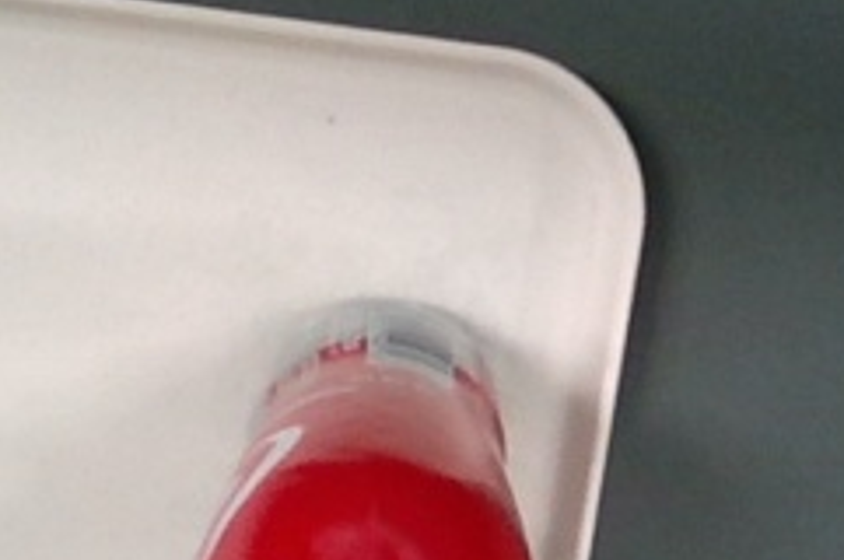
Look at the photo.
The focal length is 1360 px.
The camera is 30.7 centimeters above the table.
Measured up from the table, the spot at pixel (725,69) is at 0.0 centimeters.
